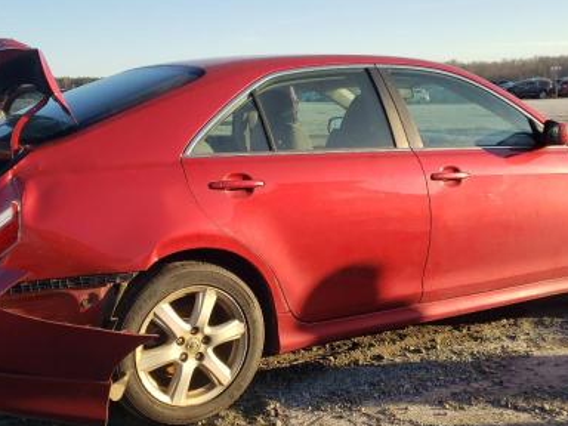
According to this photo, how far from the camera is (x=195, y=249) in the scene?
3.33 meters

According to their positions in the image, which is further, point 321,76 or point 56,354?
point 321,76

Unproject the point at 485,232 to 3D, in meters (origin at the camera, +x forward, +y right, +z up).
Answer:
(4.16, 1.09, -0.11)

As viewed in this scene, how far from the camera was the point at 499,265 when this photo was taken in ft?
14.0

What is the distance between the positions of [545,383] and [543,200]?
111 centimetres

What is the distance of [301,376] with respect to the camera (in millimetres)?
3953

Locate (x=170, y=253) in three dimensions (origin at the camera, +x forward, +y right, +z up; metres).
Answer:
(3.23, -0.47, -0.17)

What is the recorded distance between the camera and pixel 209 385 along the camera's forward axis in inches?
135

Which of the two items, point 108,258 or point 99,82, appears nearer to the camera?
point 108,258

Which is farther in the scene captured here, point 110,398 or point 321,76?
point 321,76

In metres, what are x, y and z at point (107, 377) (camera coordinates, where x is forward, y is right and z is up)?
(3.10, -0.72, -0.67)

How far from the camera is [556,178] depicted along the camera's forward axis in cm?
445

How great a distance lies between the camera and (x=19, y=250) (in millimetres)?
2983

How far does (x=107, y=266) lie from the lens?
3110mm

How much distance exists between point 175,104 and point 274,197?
1.99 feet

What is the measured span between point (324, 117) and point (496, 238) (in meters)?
1.18

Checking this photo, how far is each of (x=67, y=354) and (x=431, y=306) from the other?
6.35ft

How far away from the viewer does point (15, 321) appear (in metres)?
2.96

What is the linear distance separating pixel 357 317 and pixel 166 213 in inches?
46.7

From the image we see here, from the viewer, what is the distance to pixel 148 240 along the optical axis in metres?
3.17

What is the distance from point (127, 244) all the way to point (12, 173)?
529 millimetres
